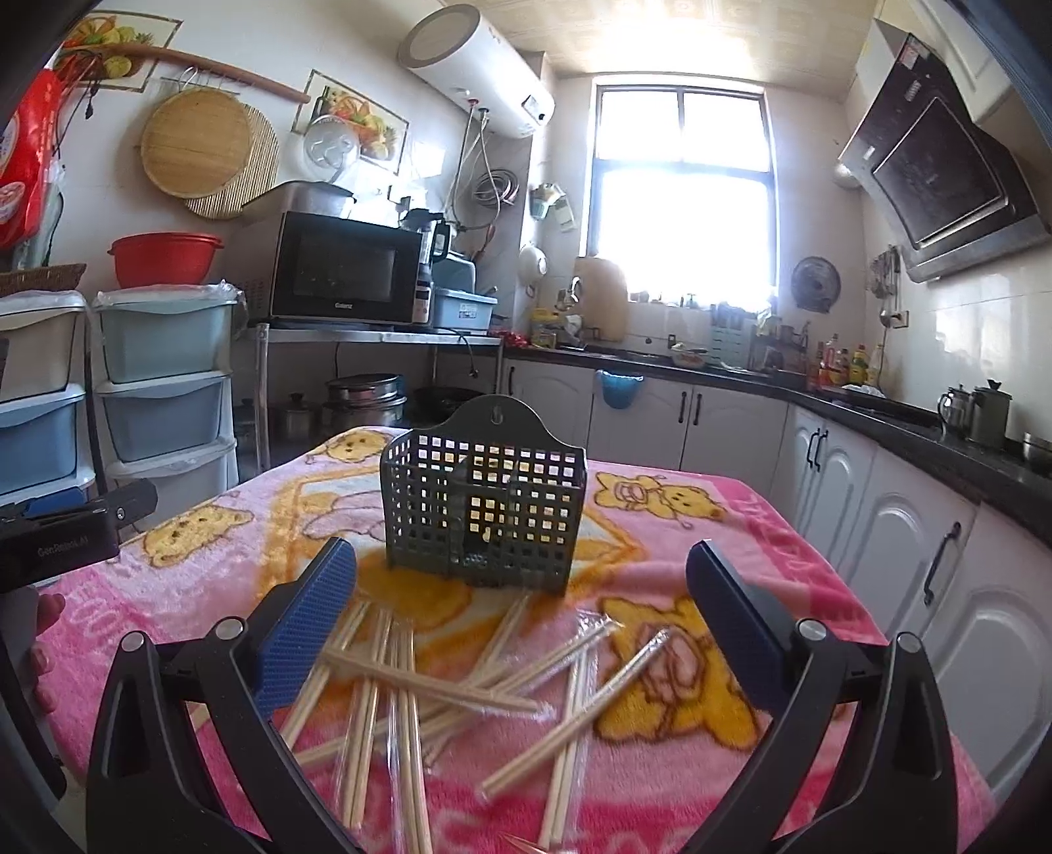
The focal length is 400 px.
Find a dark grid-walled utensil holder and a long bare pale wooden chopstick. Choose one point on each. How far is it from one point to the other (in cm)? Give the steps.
Dark grid-walled utensil holder: pixel (484, 493), depth ≈ 33.0 cm
Long bare pale wooden chopstick: pixel (549, 745), depth ≈ 17.9 cm
Offset in the image plane ≈ 13.7 cm
Depth offset = 33.0 − 17.9 = 15.1 cm
Straight-line distance = √(offset in the image plane² + depth offset²) = √(13.7² + 15.1²) = 20.4 cm
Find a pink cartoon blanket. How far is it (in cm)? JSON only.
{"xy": [666, 751], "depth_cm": 17.3}
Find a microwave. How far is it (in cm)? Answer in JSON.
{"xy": [297, 265], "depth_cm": 77.3}
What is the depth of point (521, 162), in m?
1.842
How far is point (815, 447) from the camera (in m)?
1.000
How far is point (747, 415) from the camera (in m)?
1.424
